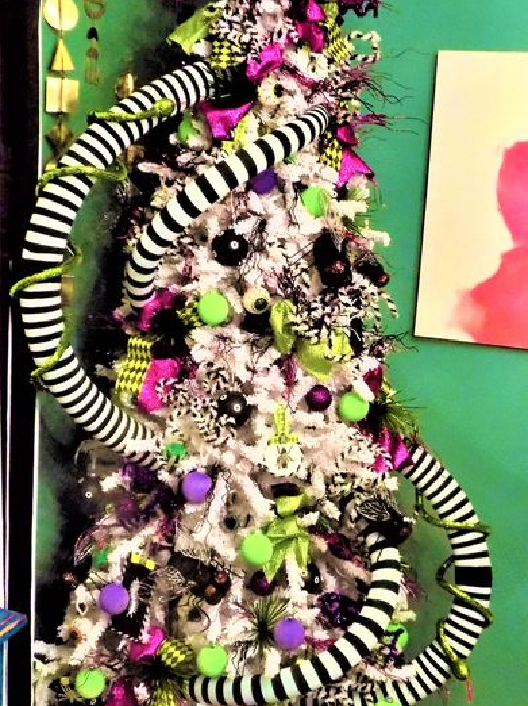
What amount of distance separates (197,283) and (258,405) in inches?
11.3

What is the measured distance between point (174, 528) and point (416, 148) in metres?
1.22

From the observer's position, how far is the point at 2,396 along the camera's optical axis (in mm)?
1744

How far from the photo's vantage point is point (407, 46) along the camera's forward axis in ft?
7.69

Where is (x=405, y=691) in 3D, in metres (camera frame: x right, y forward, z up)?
(0.33, 2.08, -0.79)

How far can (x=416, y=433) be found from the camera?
2.14 metres

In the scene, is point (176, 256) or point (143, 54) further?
point (143, 54)

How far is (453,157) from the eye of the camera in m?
2.33

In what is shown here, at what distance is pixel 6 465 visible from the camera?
180cm

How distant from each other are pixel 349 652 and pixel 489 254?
3.60 ft

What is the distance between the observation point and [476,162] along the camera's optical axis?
2.31 meters

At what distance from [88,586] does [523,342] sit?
128cm

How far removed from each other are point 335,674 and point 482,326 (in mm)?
1011

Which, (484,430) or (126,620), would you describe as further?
(484,430)

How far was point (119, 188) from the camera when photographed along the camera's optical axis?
2004 millimetres

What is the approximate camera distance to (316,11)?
1.86 meters

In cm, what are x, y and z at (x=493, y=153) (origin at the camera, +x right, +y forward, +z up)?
(61, 229, 53)

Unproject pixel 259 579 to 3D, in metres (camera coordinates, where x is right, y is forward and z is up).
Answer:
(-0.01, 1.87, -0.48)

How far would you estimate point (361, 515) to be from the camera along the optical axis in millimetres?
2071

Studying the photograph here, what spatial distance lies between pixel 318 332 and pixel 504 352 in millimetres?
749

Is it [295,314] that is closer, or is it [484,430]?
[295,314]
